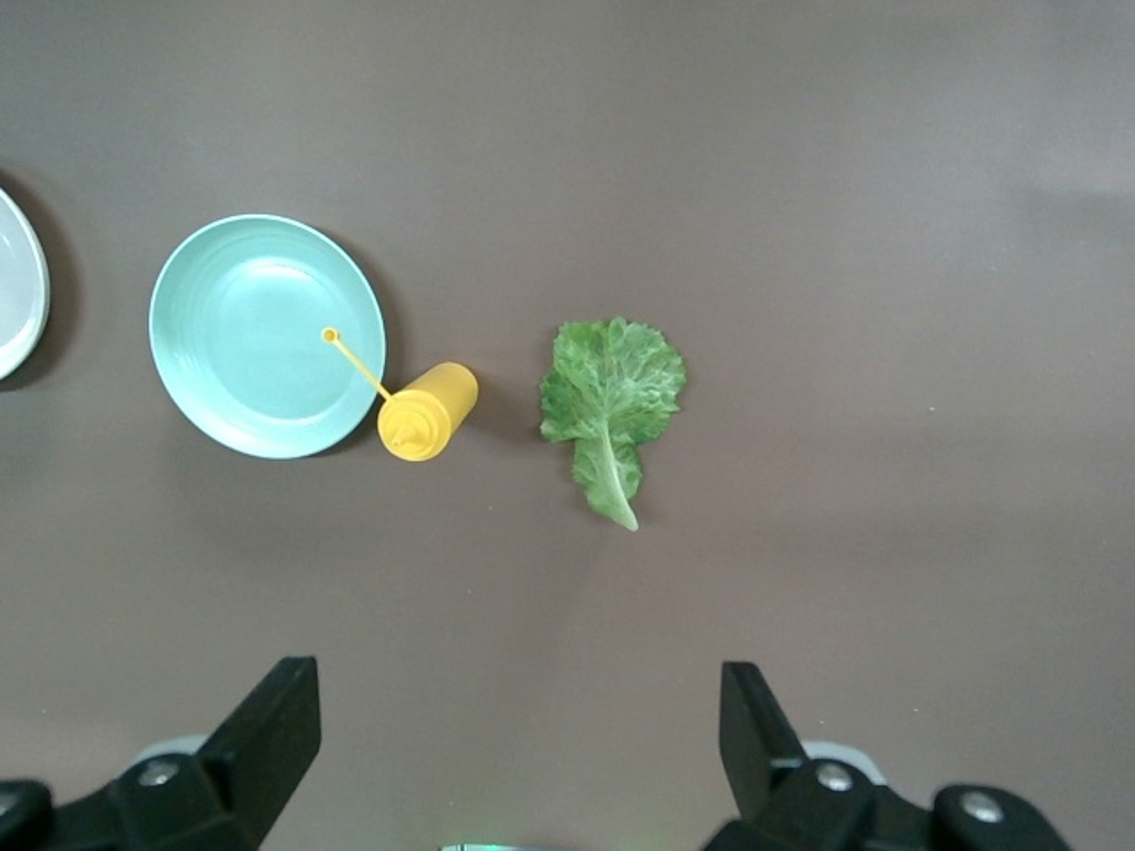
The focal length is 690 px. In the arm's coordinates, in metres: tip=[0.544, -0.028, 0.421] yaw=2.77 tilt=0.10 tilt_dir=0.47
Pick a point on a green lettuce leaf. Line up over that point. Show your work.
Green lettuce leaf: at (609, 390)
Where the gripper would land: (587, 406)
Gap right in the image: about 0.017 m
Gap up in the image: about 0.013 m
Image right, in the arm's axes = (cos(yaw), sin(yaw)) = (cos(2.77), sin(2.77)) = (-0.932, 0.363)
Image up, in the arm's axes = (-sin(yaw), cos(yaw)) = (-0.363, -0.932)
Move = gap right * image right + gap up * image up = 0.017 * (-0.932, 0.363) + 0.013 * (-0.363, -0.932) = (-0.021, -0.006) m
Target = tip + move = (0.544, -0.028) + (-0.021, -0.006) = (0.523, -0.034) m
Distance to move = sqrt((-0.021)^2 + (-0.006)^2) = 0.022 m
Lined up already (within 0.02 m)? 0.022 >= 0.02, so no
